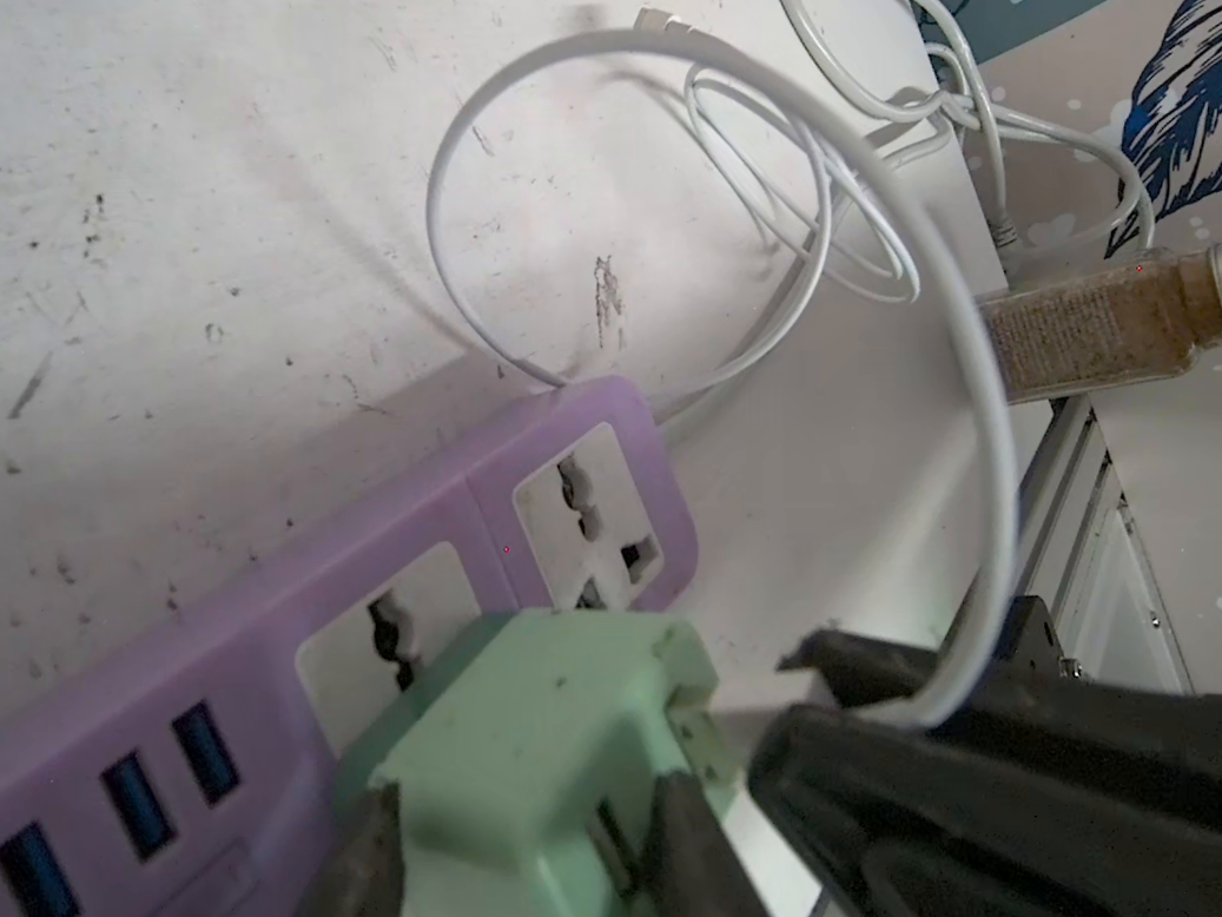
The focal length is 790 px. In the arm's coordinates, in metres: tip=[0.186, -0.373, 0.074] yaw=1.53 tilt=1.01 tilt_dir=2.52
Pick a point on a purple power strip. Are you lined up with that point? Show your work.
Purple power strip: at (91, 868)
Going straight down, the gripper lands at: (515, 814)
Offset right in the image ~ -0.037 m
Offset up in the image ~ -0.006 m
Image right, in the arm's axes = (cos(yaw), sin(yaw)) = (cos(1.53), sin(1.53)) = (0.041, 0.999)
Image up, in the arm's axes = (-sin(yaw), cos(yaw)) = (-0.999, 0.041)
Move = offset right * image right + offset up * image up = -0.037 * (0.041, 0.999) + (-0.006) * (-0.999, 0.041) = (0.004, -0.037) m
New position = tip + move = (0.186, -0.373) + (0.004, -0.037) = (0.190, -0.410) m
Length of the move = sqrt(0.004**2 + (-0.037)**2) = 0.037 m
Lined up (within 0.02 m)? 0.037 >= 0.02, so no
